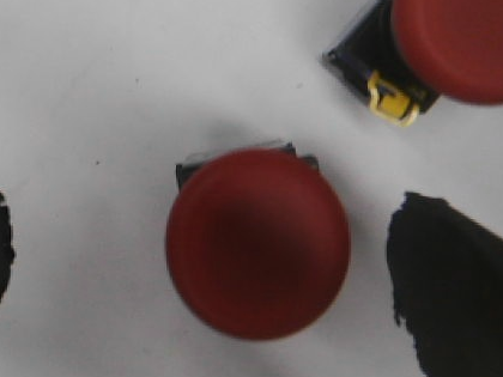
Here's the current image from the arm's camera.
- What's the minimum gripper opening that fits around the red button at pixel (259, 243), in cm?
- About 3.8 cm across.
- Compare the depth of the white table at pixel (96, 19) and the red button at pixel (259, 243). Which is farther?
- The white table.
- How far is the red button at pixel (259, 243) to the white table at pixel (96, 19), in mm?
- 107 mm or so.
